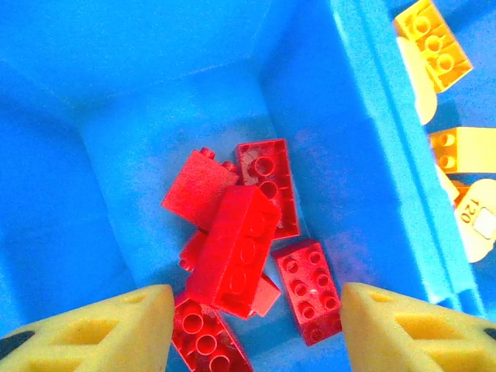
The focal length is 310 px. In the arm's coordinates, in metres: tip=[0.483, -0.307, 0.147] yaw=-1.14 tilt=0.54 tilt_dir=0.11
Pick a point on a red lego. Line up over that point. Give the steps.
Red lego: at (302, 263)
Spot straight below the gripper: (234, 265)
Error right in the image ≈ 0.051 m
Error up in the image ≈ -0.009 m
Image right, in the arm's axes = (cos(yaw), sin(yaw)) = (cos(-1.14), sin(-1.14)) = (0.418, -0.909)
Image up, in the arm's axes = (-sin(yaw), cos(yaw)) = (0.909, 0.418)
Move = error right * image right + error up * image up = 0.051 * (0.418, -0.909) + (-0.009) * (0.909, 0.418) = (0.013, -0.050) m
Target = tip + move = (0.483, -0.307) + (0.013, -0.050) = (0.496, -0.357) m
Distance to move = sqrt(0.013^2 + (-0.050)^2) = 0.052 m
Already lined up (within 0.02 m)? 0.052 >= 0.02, so no
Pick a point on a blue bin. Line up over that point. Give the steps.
Blue bin: at (116, 87)
Spot straight below the gripper: (234, 265)
Error right in the image ≈ -0.070 m
Error up in the image ≈ 0.105 m
Image right, in the arm's axes = (cos(yaw), sin(yaw)) = (cos(-1.14), sin(-1.14)) = (0.418, -0.909)
Image up, in the arm's axes = (-sin(yaw), cos(yaw)) = (0.909, 0.418)
Move = error right * image right + error up * image up = -0.070 * (0.418, -0.909) + 0.105 * (0.909, 0.418) = (0.066, 0.108) m
Target = tip + move = (0.483, -0.307) + (0.066, 0.108) = (0.549, -0.199) m
Distance to move = sqrt(0.066^2 + 0.108^2) = 0.127 m
Already lined up (within 0.02 m)? 0.127 >= 0.02, so no
